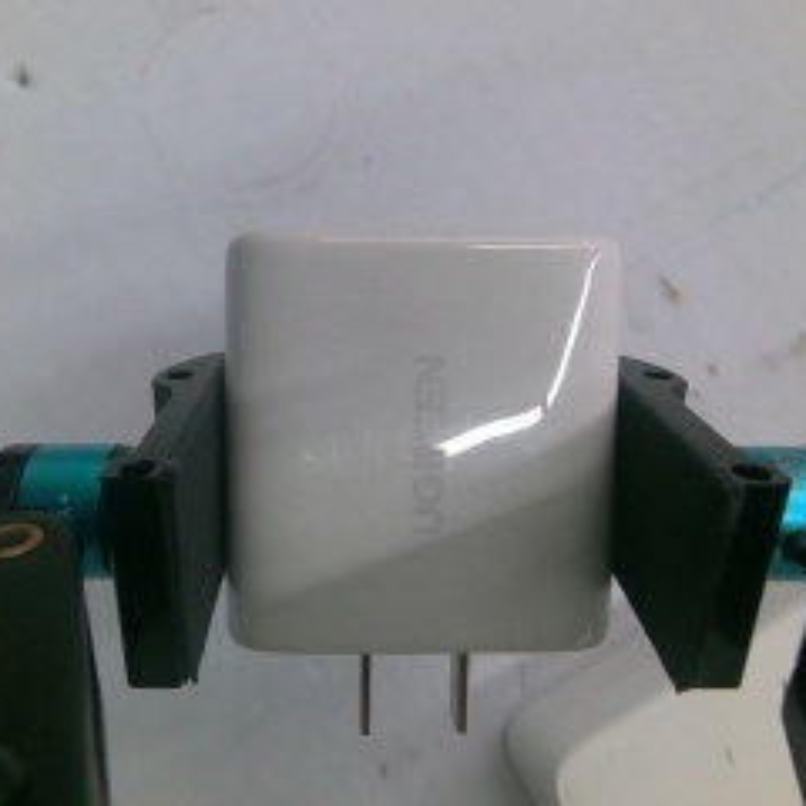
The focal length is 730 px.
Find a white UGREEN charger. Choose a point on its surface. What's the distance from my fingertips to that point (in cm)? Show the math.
Where the fingertips would meet: pixel (408, 451), depth ≈ 11.4 cm
White UGREEN charger: pixel (421, 350), depth ≈ 9.2 cm
Forward = object depth − fingertip depth = 9.2 − 11.4 = -2.2 cm
Right of the fingertips ≈ 0.0 cm
Down from the fingertips ≈ -1.4 cm
Straight-line distance = √(forward² + right² + down²) = √((-2.2)² + 0.0² + (-1.4)²) = 2.6 cm
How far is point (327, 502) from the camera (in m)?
0.094
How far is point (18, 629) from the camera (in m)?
0.061
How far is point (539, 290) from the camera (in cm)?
9.2
